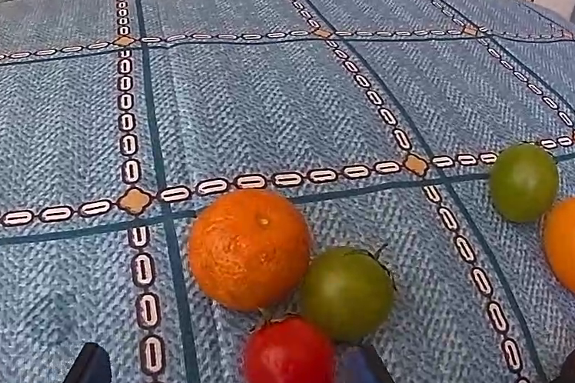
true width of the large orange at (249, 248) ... 3.7 centimeters.
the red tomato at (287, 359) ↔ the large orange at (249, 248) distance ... 3.4 centimeters.
